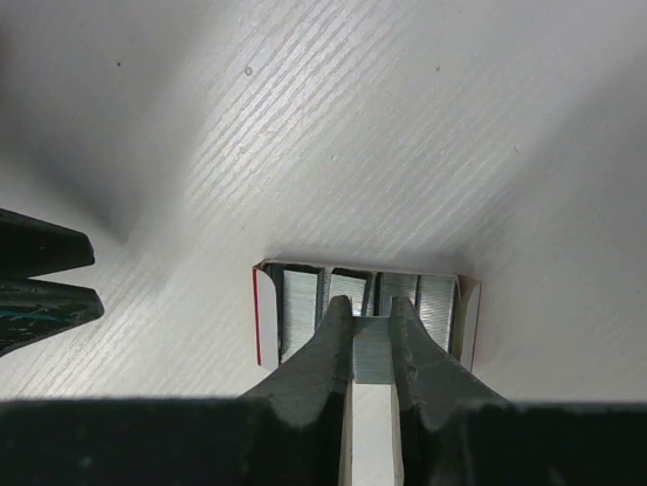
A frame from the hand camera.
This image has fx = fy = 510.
### If you stretched a string from the point at (298, 132) straight to the small red-and-white tray at (265, 315), how long would it be (cm)? A rough figure will do. Tell me briefly.
About 6 cm apart.

### Roughly how far is the point at (198, 254) from the point at (308, 286) in the actual scene (cm)? A rough figure will do. Tell me briefly.
My estimate is 4 cm.

### distance from the point at (606, 76) to the point at (493, 358) (cm)? A rough figure will do. Tell me briefly.
It comes to 10 cm.

### Camera-wise, the point at (493, 358) or the point at (640, 107), which is closer? Tell me briefly.
It's the point at (640, 107).

